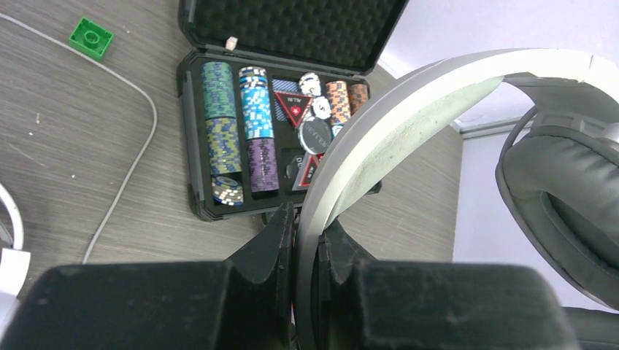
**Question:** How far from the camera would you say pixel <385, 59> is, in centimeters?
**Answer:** 70.1

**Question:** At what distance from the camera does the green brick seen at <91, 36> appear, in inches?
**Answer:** 13.6

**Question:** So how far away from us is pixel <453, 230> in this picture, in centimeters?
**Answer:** 82.6

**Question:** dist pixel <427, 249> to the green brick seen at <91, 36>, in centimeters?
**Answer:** 73.2

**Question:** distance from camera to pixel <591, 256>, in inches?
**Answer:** 6.0

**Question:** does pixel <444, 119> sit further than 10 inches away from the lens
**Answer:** no

